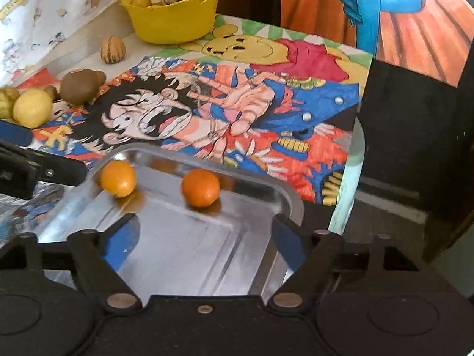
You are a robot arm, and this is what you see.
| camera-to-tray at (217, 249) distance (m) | 0.211 |
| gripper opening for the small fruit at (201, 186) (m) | 0.034 |
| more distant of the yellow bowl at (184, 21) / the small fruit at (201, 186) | yellow bowl |
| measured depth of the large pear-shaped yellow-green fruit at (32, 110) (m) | 0.330 |
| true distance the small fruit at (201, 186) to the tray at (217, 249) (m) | 0.054 |
